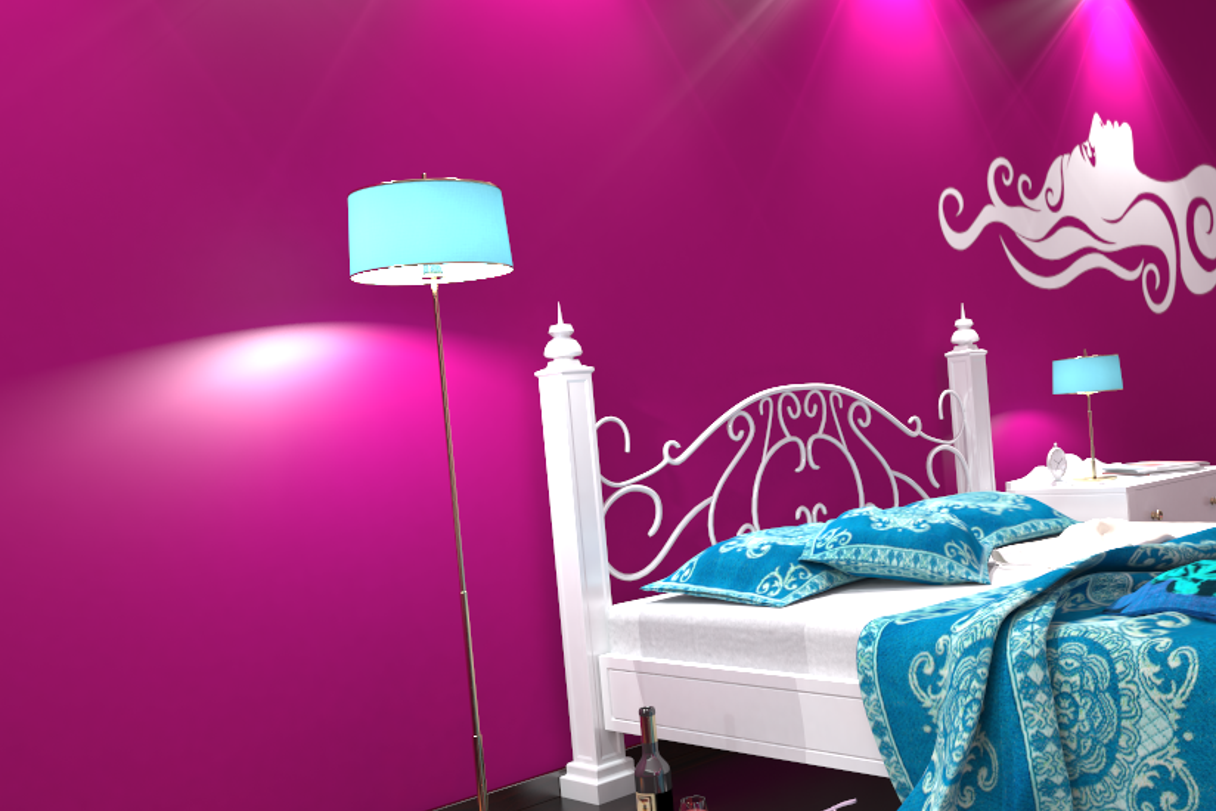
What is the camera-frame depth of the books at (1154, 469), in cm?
453.1
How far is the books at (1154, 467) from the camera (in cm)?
452.4
